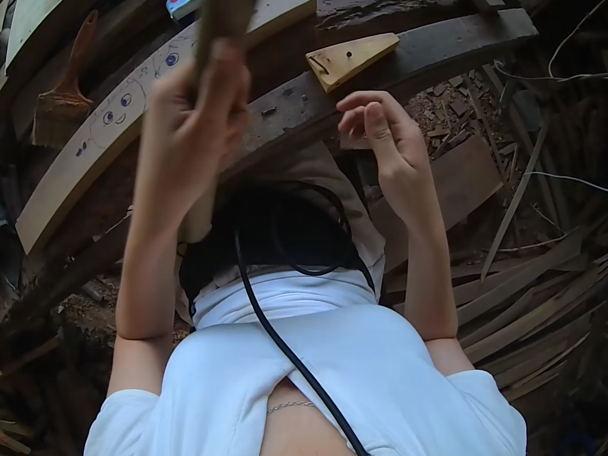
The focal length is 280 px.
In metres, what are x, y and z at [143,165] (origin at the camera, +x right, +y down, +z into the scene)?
(-0.094, -0.039, 0.146)

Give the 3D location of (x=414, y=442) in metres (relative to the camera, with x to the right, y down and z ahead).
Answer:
(0.077, 0.137, 0.133)

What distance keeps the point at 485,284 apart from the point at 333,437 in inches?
44.11

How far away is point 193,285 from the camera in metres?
0.369

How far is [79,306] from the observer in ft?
3.223

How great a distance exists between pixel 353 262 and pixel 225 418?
0.893ft

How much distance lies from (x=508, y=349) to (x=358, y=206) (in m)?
1.340

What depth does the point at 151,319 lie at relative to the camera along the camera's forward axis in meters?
0.226

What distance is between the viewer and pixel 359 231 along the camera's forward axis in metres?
0.411

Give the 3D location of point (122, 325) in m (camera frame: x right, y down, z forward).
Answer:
(-0.184, 0.100, 0.233)

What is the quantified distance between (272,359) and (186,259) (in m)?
0.233

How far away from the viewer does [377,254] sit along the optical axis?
421 millimetres

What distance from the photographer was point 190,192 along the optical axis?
15.5 centimetres

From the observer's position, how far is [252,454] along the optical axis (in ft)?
0.418

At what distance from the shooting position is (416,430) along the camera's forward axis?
140 mm

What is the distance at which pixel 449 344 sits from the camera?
0.950 feet
